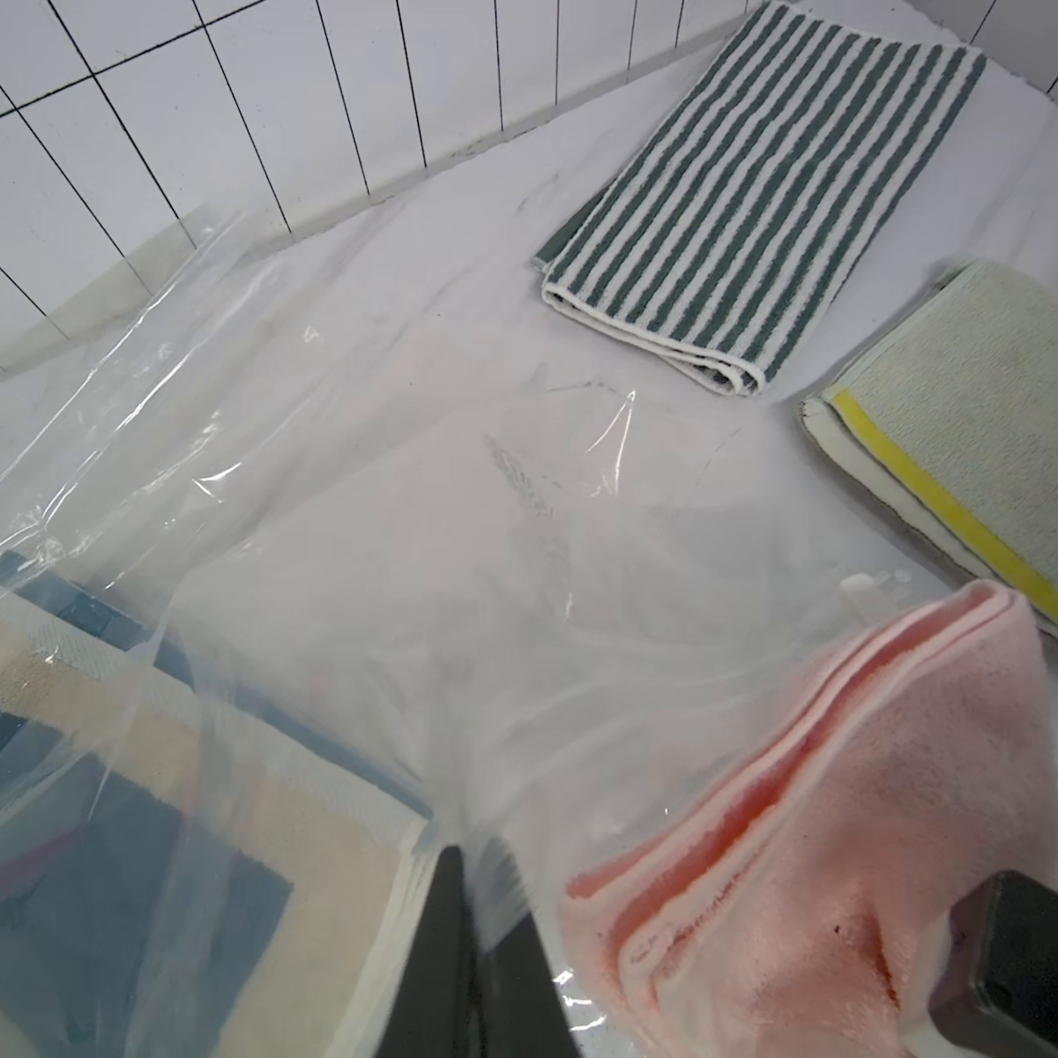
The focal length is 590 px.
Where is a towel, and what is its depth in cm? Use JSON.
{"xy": [707, 258], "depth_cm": 40.5}
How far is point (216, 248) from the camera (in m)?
0.473
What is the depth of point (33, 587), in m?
0.380
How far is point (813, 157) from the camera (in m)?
0.428
